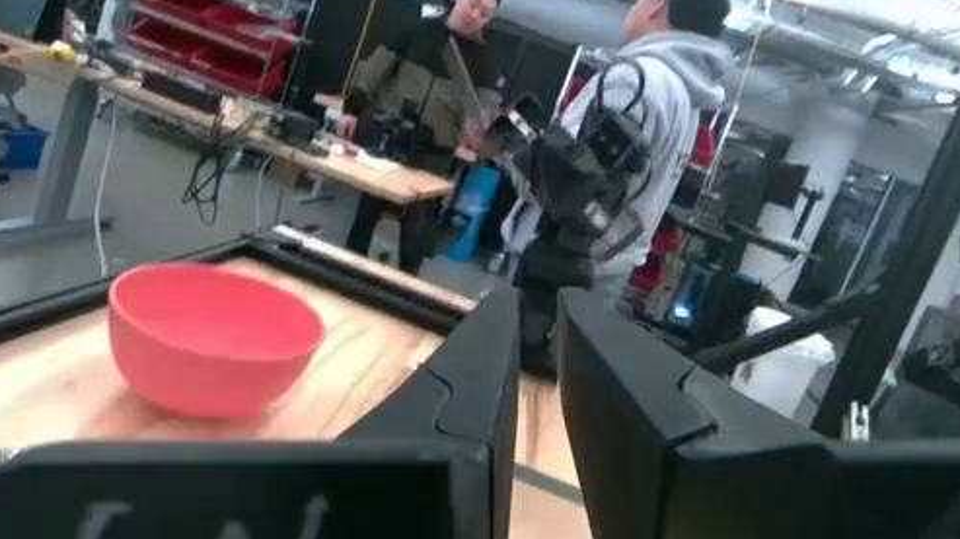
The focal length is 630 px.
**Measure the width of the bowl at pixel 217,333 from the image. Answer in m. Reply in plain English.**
Measured across, the bowl at pixel 217,333 comes to 0.133 metres.

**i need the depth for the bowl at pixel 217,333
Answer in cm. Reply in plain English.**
The range from the camera to the bowl at pixel 217,333 is 50.5 centimetres.

